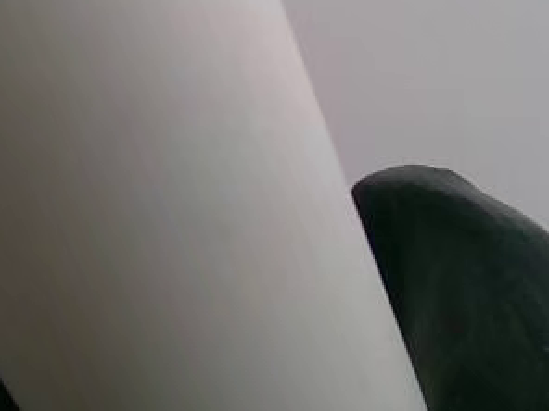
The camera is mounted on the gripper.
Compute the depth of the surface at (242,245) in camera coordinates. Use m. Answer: 0.057 m
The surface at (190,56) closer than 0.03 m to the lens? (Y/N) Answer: N
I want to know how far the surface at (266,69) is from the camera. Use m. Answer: 0.058 m
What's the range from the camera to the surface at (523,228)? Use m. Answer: 0.075 m
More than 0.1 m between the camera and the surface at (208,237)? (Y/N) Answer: N
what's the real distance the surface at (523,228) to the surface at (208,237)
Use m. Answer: 0.034 m
